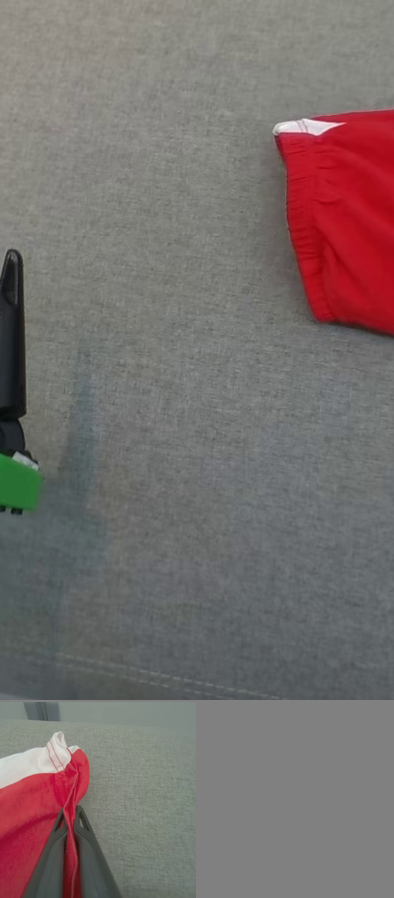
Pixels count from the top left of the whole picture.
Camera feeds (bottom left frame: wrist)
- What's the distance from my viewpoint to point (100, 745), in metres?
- 0.189 m
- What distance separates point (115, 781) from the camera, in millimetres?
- 163 mm
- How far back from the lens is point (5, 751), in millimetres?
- 158 mm
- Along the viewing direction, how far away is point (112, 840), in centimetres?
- 13.2 cm
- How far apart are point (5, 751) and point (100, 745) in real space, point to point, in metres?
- 0.123 m
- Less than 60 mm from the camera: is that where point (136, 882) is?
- no
